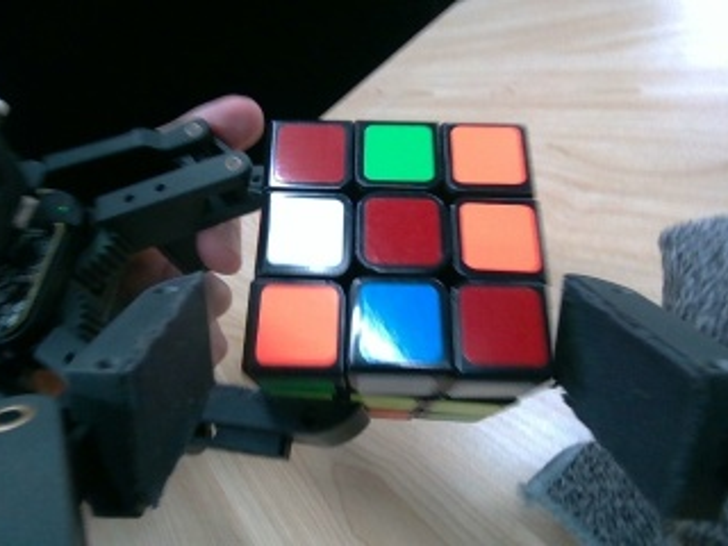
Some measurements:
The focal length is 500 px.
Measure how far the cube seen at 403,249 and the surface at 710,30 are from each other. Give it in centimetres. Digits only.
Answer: 33.1
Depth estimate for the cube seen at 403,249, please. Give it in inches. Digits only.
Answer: 4.2
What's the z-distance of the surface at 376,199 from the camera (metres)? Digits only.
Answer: 0.111
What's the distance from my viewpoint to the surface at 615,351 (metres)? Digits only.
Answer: 0.078
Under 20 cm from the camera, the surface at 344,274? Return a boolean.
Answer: true
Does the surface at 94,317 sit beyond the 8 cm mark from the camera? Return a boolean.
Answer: true
